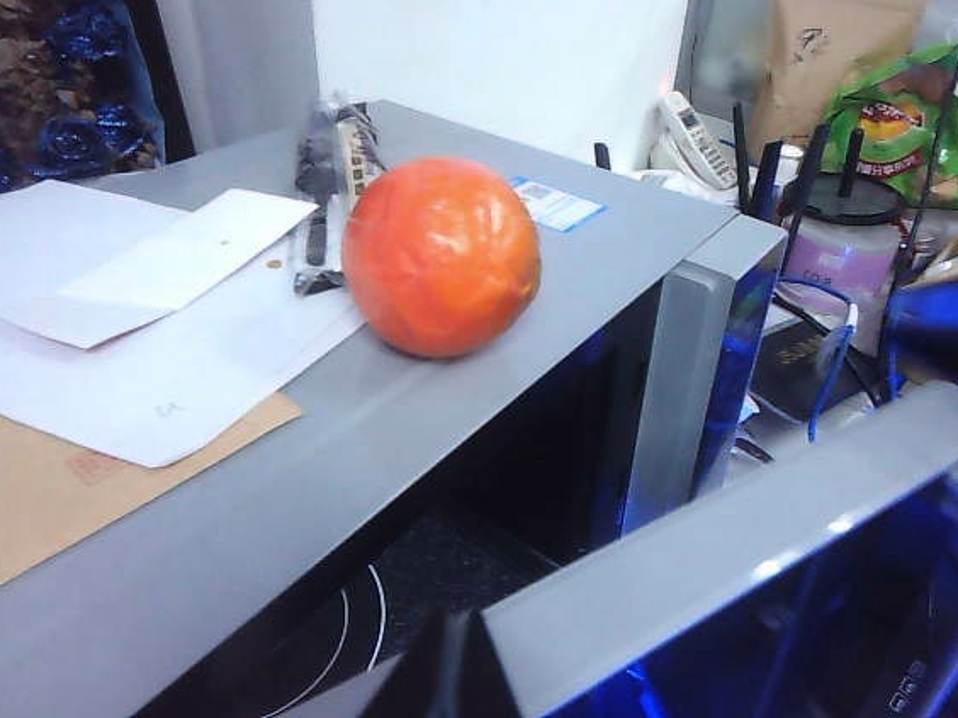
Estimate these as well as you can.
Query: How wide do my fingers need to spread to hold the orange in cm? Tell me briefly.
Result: The orange measures 7.3 cm across.
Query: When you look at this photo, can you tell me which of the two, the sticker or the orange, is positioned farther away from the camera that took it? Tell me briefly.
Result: As for the sticker and the orange, the farther away is the sticker.
